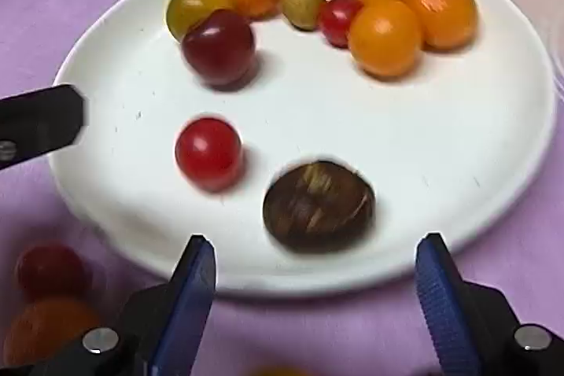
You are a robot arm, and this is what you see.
> Hit the white plate at (450, 144) sideways toward the farthest side edge of the frame. Which way is that, left or right?
a: left
b: right
a
> If the white plate at (450, 144) must end up exactly halfway across the photo, which way does it travel, left or right?
a: left
b: right
a
